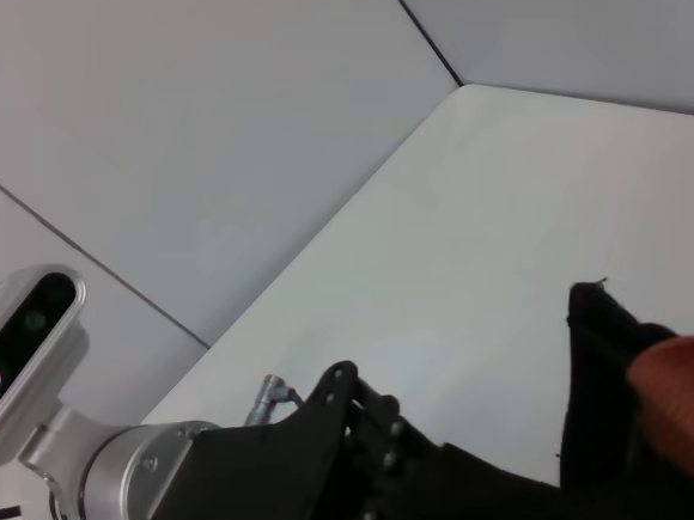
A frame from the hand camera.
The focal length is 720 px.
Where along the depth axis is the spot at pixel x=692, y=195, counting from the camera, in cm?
Around 48.1 cm.
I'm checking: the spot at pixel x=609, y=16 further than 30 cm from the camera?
Yep.
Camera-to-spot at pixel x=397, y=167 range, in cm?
Roughly 76.6 cm.
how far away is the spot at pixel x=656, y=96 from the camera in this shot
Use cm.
56.5 cm.
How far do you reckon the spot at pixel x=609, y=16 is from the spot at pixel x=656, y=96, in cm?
Just about 7.7 cm.
